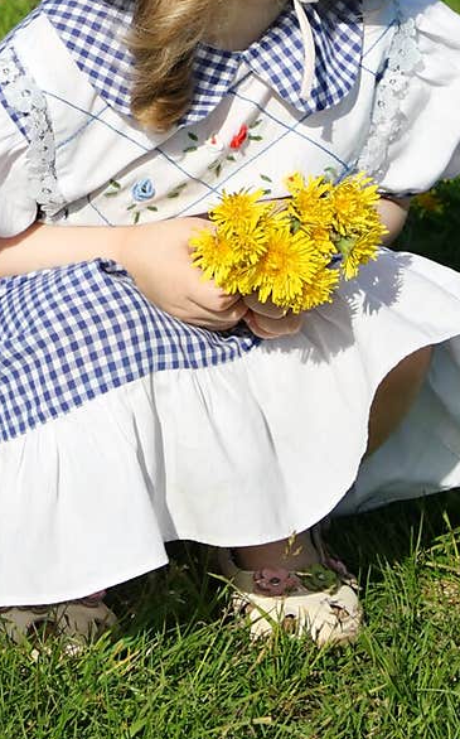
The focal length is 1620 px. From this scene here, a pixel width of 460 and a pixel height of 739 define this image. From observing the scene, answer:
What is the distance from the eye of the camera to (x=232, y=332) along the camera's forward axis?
2.40 metres

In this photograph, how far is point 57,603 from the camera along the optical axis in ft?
7.75

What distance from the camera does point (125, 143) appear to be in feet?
7.82

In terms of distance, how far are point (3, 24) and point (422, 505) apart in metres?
1.86

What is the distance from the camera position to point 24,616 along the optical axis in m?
2.42

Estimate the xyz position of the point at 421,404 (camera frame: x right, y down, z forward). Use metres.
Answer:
(0.31, 0.05, 2.66)

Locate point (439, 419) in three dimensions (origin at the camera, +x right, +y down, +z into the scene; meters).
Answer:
(0.34, 0.08, 2.65)

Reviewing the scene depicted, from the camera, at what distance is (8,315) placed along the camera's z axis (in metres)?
2.36

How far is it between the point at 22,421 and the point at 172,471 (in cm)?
23

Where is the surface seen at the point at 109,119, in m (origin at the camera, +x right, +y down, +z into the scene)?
(-0.18, -0.37, 2.36)

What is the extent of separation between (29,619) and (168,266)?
0.57m

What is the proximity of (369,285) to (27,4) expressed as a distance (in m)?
1.90

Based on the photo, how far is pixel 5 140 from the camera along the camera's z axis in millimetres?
2301

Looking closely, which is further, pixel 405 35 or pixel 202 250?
pixel 405 35

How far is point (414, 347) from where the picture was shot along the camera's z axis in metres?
2.32

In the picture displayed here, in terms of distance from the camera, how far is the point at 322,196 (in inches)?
85.1

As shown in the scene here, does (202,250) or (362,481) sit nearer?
(202,250)

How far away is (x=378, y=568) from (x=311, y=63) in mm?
838

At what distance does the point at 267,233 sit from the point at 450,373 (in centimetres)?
62

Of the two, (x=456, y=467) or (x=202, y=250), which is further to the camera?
(x=456, y=467)

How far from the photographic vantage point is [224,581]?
2588mm
